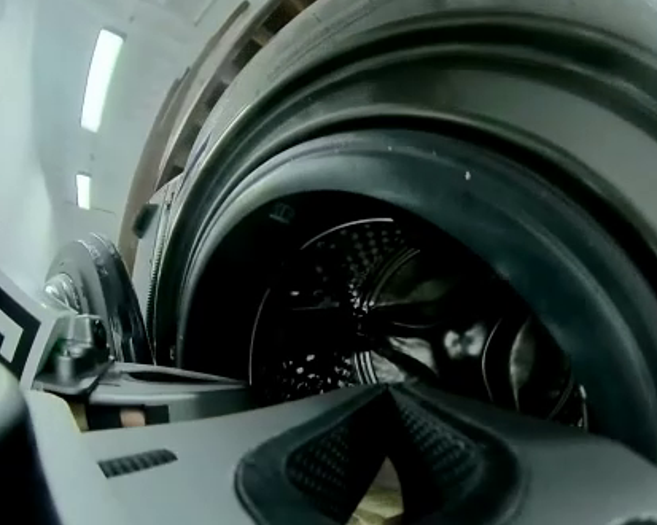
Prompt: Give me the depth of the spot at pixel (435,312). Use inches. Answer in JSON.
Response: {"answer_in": 19.6}

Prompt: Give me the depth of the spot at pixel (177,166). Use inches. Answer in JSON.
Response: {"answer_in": 54.0}

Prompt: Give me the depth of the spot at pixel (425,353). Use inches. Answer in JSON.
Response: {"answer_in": 19.7}

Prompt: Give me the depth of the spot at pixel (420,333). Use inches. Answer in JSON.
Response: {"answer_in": 20.5}

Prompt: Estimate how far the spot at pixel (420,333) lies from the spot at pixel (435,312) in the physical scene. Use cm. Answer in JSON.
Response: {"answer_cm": 6.4}

